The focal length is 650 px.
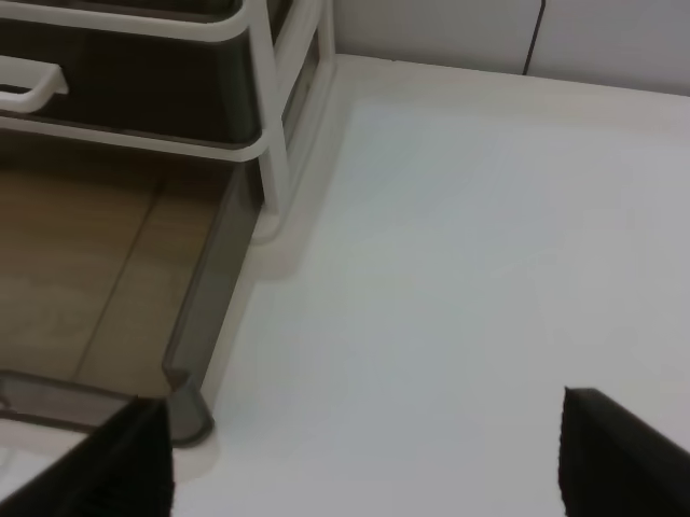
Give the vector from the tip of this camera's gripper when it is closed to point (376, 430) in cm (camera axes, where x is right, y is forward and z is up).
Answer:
(1.6, 29.0, -7.7)

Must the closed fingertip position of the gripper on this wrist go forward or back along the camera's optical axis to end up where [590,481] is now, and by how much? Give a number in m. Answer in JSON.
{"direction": "back", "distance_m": 0.029}

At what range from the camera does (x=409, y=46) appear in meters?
0.620

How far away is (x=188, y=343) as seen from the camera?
1.209 ft

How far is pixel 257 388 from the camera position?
425mm

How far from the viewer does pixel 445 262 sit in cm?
47.9

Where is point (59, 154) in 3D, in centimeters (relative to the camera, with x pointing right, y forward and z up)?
(-22.8, 52.4, 8.3)

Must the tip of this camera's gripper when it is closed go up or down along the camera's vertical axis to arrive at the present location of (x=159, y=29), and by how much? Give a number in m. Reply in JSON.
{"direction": "up", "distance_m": 0.144}

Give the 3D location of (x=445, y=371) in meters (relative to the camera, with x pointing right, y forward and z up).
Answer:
(0.065, 0.433, -0.073)

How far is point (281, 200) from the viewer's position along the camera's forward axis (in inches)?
18.84

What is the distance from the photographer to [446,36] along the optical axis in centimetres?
60.2

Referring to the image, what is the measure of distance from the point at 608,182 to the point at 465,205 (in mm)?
117

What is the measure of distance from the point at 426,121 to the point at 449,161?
1.83 inches

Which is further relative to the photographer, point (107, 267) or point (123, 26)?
point (107, 267)

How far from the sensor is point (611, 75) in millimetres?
605

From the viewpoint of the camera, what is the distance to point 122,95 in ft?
1.240

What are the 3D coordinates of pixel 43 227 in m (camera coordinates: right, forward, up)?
(-0.225, 0.490, 0.024)

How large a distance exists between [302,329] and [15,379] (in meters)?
0.176

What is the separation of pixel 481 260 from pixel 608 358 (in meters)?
0.108

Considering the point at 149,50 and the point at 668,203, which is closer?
the point at 149,50

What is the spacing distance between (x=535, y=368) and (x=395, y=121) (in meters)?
0.239

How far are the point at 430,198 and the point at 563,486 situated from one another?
41.9 cm

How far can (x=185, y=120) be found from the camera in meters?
0.388

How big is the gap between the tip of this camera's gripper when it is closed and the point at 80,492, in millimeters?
51

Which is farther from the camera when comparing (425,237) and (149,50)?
(425,237)
